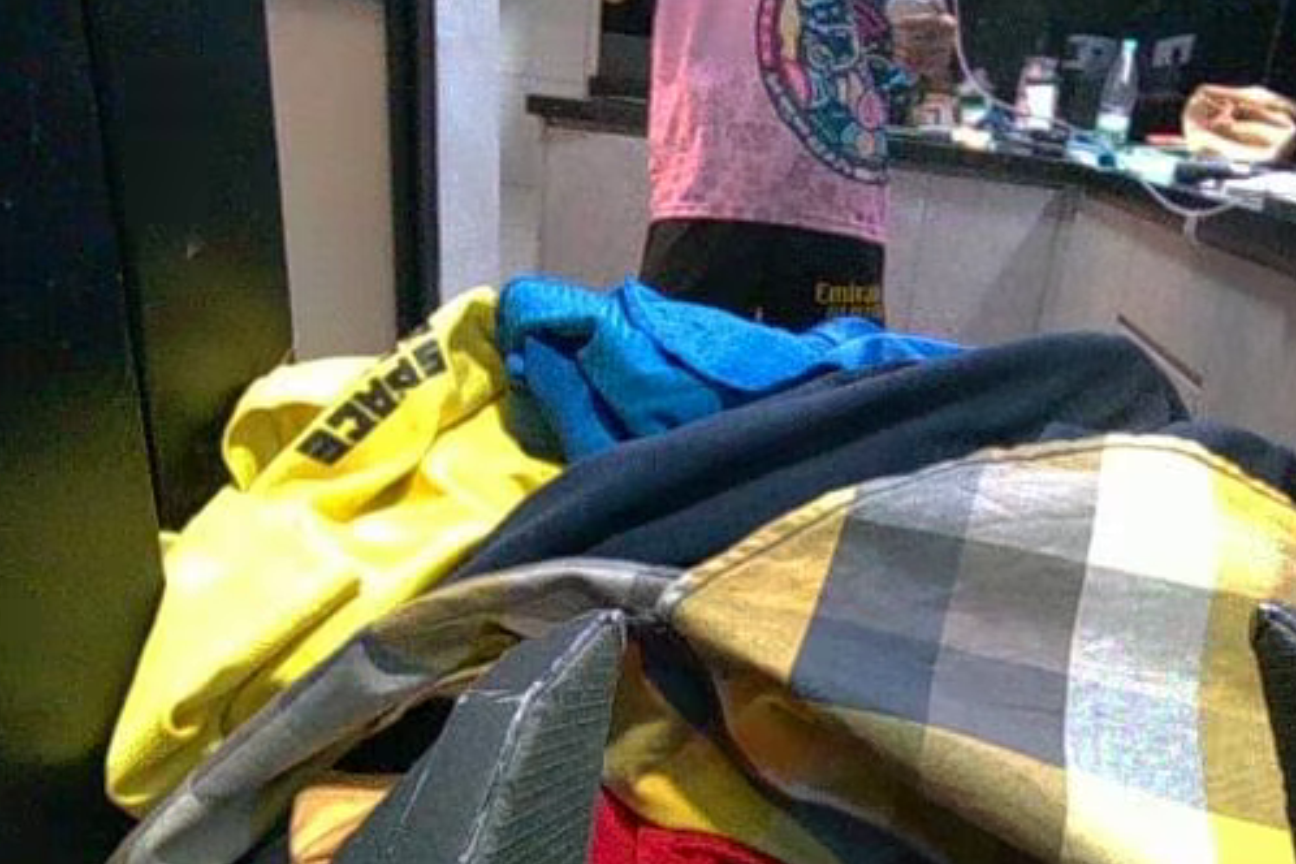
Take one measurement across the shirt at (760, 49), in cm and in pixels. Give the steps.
Actual size ≈ 27.9 cm
Endpoints: (655, 38), (893, 64)
Size in the image = sqrt((893 - 655)^2 + (64 - 38)^2) = 239 px
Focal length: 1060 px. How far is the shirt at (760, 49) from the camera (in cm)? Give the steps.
Distance from the camera = focal length * actual size / size in the image = 1060 * 27.9 / 239 = 123.7 cm
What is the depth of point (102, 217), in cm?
28.4
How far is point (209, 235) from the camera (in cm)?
35.2
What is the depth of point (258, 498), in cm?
35.7
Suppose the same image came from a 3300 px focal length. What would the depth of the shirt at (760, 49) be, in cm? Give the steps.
Distance from the camera = focal length * actual size / size in the image = 3300 * 27.9 / 239 = 385.2 cm
